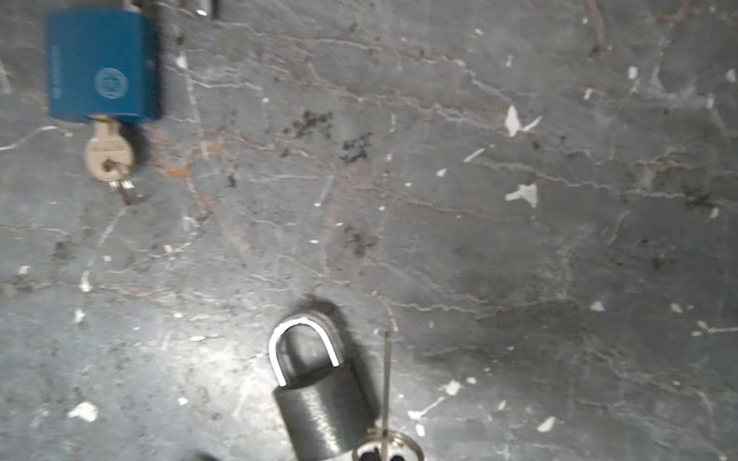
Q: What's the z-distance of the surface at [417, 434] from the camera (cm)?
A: Its depth is about 14.2 centimeters.
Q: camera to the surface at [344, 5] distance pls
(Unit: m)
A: It's 0.145 meters away.
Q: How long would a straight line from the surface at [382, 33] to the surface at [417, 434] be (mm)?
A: approx 142 millimeters
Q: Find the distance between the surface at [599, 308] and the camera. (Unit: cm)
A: Somewhere near 13.3 centimeters.
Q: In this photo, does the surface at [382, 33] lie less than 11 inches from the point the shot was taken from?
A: yes
